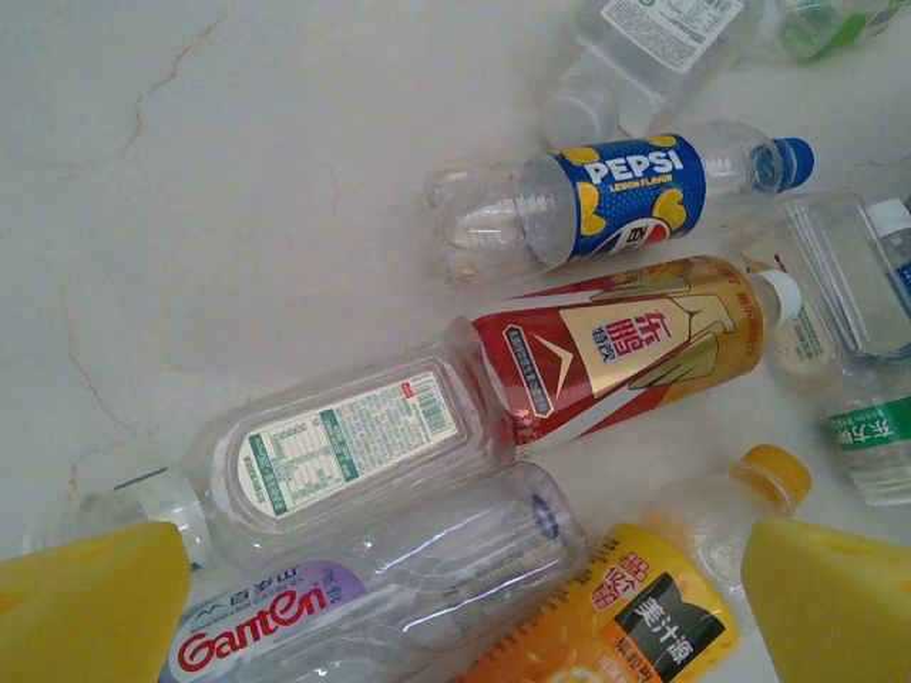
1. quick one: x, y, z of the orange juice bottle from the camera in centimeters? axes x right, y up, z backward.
(7.4, -10.0, -20.5)
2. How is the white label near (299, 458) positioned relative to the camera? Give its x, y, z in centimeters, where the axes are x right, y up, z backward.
(-5.5, -4.1, -19.6)
